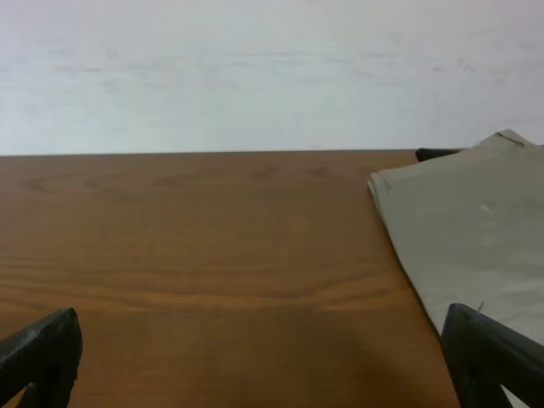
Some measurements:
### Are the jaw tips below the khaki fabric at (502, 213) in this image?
yes

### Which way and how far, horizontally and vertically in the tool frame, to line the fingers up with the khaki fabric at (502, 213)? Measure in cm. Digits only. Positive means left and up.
(-26.4, -10.5)

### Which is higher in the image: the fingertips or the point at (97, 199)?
the point at (97, 199)

